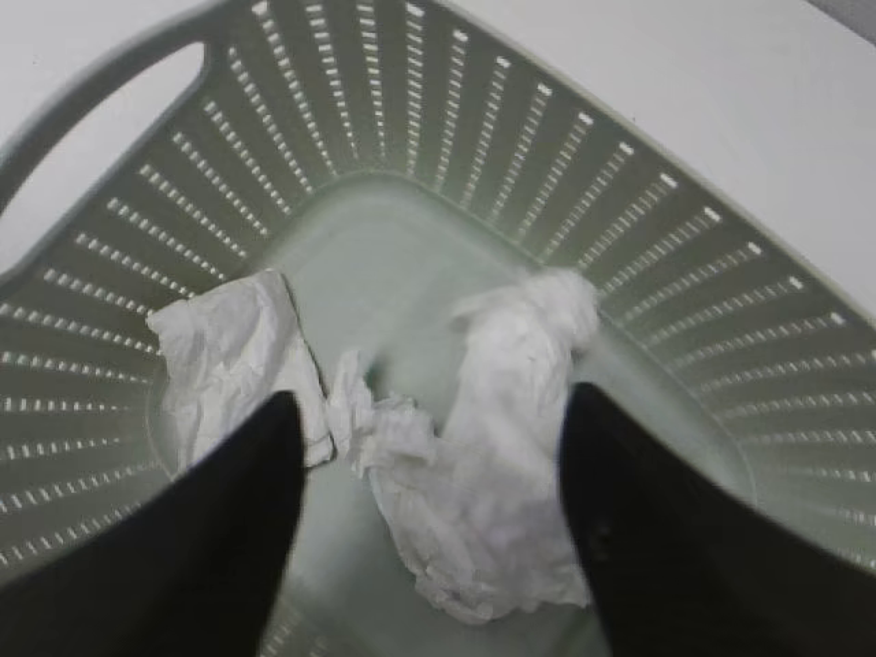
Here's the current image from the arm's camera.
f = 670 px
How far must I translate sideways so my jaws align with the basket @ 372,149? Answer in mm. left by 16
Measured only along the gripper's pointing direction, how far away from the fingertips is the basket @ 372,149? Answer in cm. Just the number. 10.5
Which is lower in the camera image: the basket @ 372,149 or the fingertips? the fingertips
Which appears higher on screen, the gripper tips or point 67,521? the gripper tips
